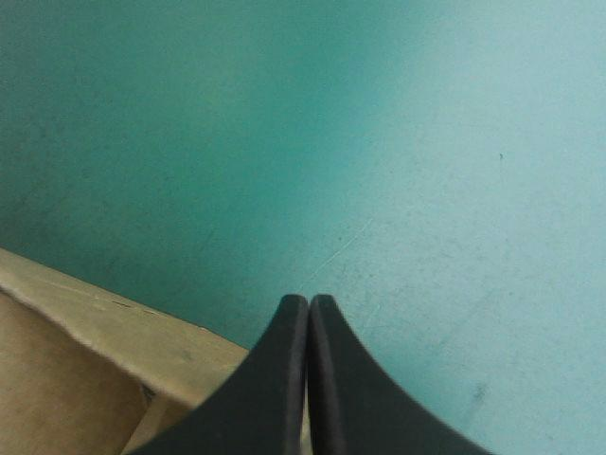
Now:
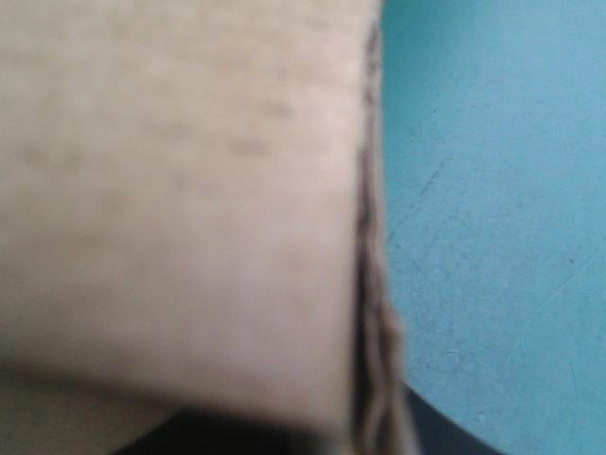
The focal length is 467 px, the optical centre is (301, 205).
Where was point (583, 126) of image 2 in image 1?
[376, 118]
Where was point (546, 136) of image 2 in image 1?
[343, 132]
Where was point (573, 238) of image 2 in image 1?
[347, 219]
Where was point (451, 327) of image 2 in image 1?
[247, 297]
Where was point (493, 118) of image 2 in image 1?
[303, 121]
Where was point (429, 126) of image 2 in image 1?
[251, 135]
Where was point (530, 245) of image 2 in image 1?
[314, 228]
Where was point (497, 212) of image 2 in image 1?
[293, 204]
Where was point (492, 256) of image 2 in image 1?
[284, 241]
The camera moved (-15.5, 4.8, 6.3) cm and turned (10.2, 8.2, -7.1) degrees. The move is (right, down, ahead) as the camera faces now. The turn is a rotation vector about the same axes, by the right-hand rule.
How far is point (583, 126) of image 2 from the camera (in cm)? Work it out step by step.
Same point in image 1: (376, 118)
Lens distortion: small
With the camera's turn undone = (376, 118) rotated by (-10.2, -8.2, 7.1) degrees = (313, 208)
Parallax in x = 313 - 583 = -270 px
Pixels from centre = 313 - 301 = 12 px
Depth = (focal length * move right - pixels from centre * move ahead) / parallax = (467 * (-15.5) - 12 * 6.3) / (-270) = (-7238.5 - 75.6) / (-270) = -7314.1 / (-270) = 27.1 cm
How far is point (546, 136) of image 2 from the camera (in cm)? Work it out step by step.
Same point in image 1: (343, 132)
Lens distortion: small
With the camera's turn undone = (343, 132) rotated by (-10.2, -8.2, 7.1) degrees = (279, 217)
Parallax in x = 279 - 546 = -267 px
Pixels from centre = 279 - 301 = -22 px
Depth = (focal length * move right - pixels from centre * move ahead) / parallax = (467 * (-15.5) - (-22) * 6.3) / (-267) = (-7238.5 - (-138.6)) / (-267) = -7099.9 / (-267) = 26.6 cm
